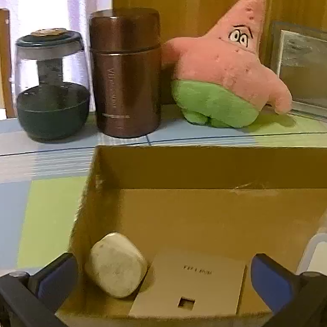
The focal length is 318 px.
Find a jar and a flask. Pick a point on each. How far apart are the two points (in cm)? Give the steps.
Jar: at (50, 81), depth ≈ 43.5 cm
Flask: at (127, 71), depth ≈ 43.9 cm
Gap in the image plane ≈ 11.6 cm
Depth gap = 43.9 − 43.5 = 0.4 cm
Straight-line distance = √(gap in the image plane² + depth gap²) = √(11.6² + 0.4²) = 11.6 cm
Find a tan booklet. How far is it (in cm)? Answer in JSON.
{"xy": [191, 284], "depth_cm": 27.2}
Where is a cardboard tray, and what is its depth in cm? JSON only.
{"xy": [216, 166], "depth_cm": 37.0}
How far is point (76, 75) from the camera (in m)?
0.453
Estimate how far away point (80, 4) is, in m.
1.143
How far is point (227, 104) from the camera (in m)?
0.473
